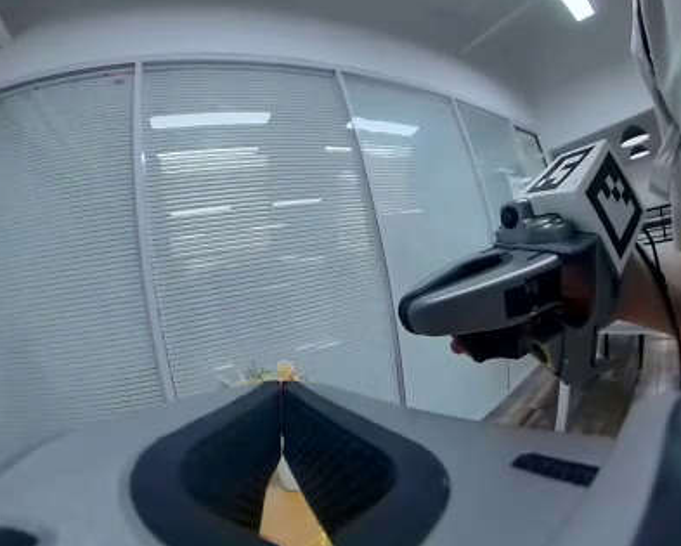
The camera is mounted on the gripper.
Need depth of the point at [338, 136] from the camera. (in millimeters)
1257 millimeters.
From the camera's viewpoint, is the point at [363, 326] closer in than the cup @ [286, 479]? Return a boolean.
False
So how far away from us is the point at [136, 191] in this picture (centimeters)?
77.7 centimeters.
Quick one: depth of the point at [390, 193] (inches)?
54.4 inches.
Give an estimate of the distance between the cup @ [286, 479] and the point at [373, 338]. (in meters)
0.801 meters.
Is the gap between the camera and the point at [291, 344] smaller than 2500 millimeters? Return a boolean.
True
